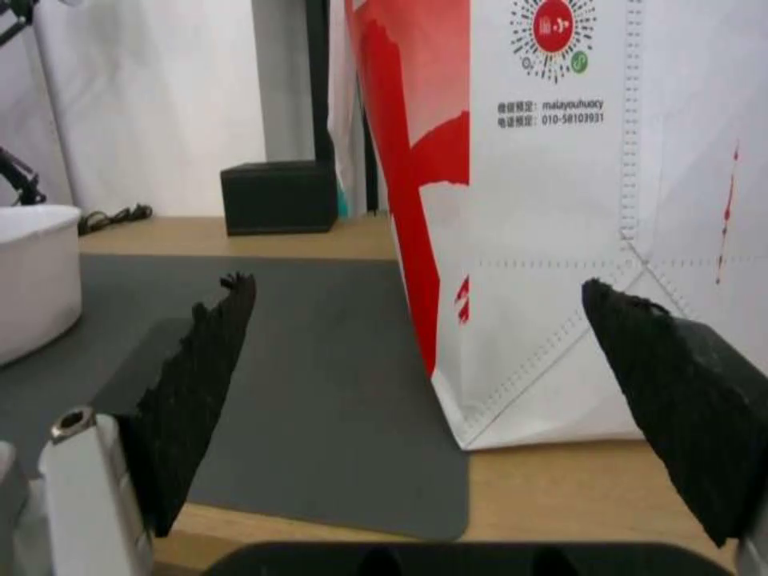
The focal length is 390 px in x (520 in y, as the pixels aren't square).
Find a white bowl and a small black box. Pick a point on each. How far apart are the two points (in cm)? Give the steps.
White bowl: at (41, 297), depth ≈ 38.9 cm
Small black box: at (270, 197), depth ≈ 72.8 cm
Difference in the image plane ≈ 18.8 cm
Depth difference = 72.8 - 38.9 = 33.9 cm
Distance = √(difference in the image plane² + depth difference²) = √(18.8² + 33.9²) = 38.8 cm
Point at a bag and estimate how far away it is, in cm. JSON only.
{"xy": [566, 142], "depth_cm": 21.5}
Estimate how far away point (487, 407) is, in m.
0.25
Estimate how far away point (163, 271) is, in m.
0.60
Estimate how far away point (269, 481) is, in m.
0.25
